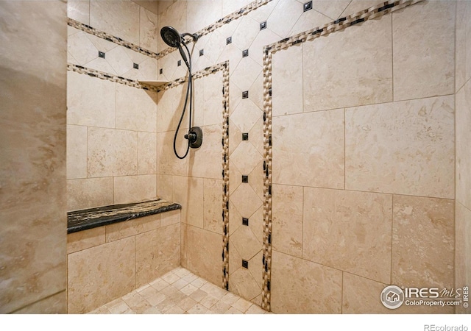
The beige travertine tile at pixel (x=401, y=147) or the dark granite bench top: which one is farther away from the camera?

the dark granite bench top

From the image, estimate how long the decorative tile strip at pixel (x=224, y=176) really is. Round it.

approx. 164 centimetres

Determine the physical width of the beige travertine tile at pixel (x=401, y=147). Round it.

approx. 45 centimetres

